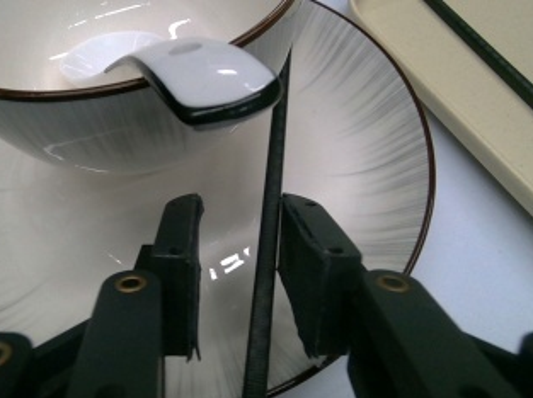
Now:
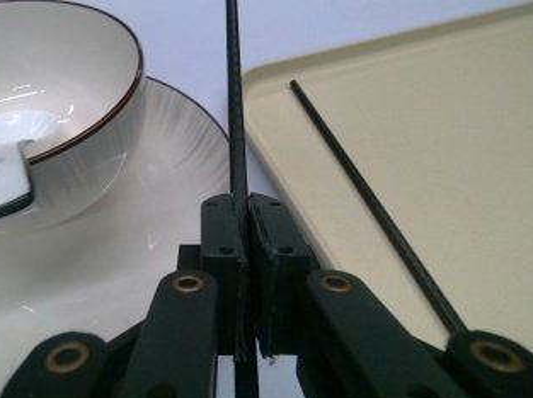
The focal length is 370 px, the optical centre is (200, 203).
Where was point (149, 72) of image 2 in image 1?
out of view
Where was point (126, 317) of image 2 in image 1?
hidden
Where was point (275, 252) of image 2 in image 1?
on the gripper
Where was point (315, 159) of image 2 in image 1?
[468, 73]
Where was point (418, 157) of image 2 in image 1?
out of view
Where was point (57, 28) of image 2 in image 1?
out of view
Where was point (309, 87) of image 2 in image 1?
out of view
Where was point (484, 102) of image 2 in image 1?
out of view
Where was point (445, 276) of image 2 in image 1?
out of view
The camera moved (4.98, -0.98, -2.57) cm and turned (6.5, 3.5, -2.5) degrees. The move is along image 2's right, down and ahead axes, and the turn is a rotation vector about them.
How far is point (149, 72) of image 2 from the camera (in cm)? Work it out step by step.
Same point in image 1: out of view, so can't triangulate
Depth by eye ≈ 25.3 cm
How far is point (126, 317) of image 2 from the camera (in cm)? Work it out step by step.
Same point in image 1: hidden, so can't triangulate
Depth by eye ≈ 15.1 cm
